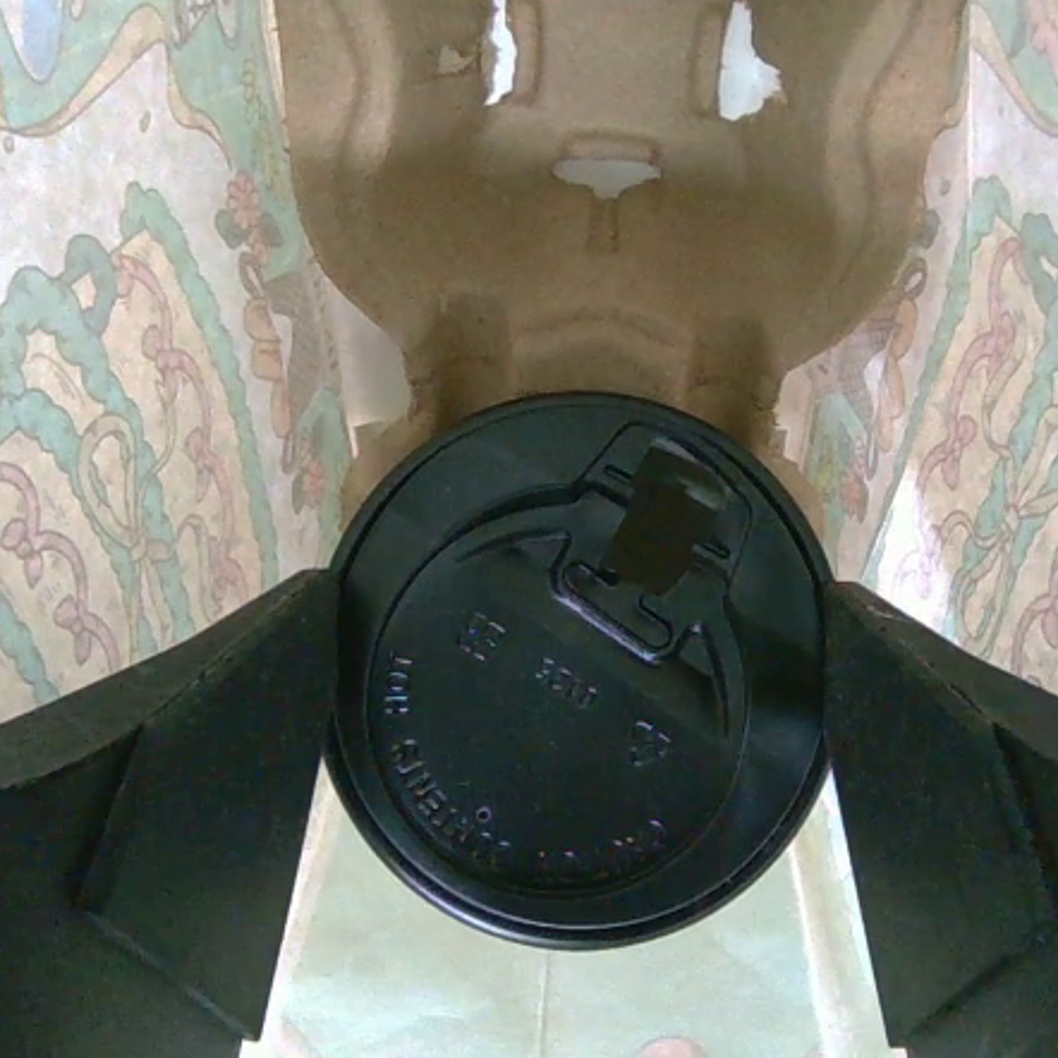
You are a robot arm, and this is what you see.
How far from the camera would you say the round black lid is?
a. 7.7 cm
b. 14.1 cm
b

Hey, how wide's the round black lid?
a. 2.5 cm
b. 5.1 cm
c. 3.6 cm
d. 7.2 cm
d

